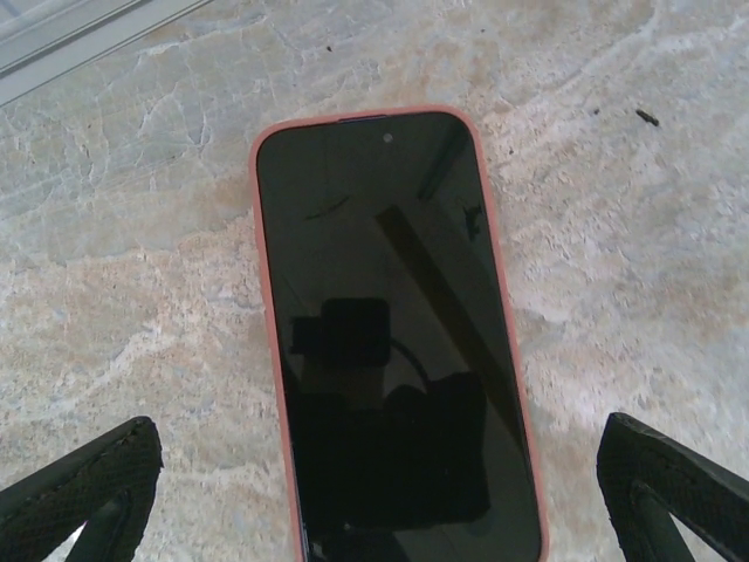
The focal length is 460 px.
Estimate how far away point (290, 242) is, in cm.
14.0
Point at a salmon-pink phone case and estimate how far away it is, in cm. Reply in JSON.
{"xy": [459, 114], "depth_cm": 15.1}
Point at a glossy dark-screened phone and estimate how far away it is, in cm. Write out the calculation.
Pixel: (406, 432)
Opposite edges: (273, 359), (512, 329)
Size in the image = sqrt((512 - 273)**2 + (359 - 329)**2) = 241 px
Actual size ~ 7.6 cm
Depth = focal length * actual size / size in the image = 460 * 7.6 / 241 = 14.5 cm
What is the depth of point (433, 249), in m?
0.146
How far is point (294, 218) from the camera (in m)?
0.141
